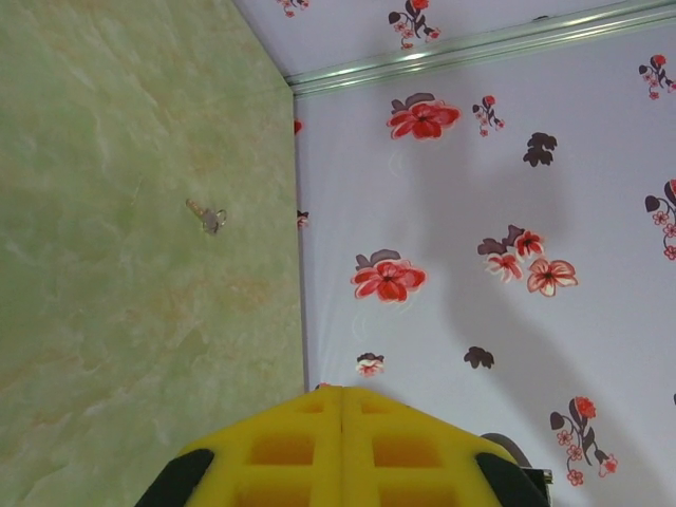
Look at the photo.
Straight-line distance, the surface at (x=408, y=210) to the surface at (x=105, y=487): 544 mm.
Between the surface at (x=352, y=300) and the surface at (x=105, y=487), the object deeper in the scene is the surface at (x=352, y=300).
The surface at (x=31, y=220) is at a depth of 233 mm.
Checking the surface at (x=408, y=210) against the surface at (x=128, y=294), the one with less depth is the surface at (x=128, y=294).
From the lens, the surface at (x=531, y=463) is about 581 mm away.
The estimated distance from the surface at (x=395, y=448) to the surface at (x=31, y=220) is 251 mm.
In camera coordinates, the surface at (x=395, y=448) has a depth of 70 mm.
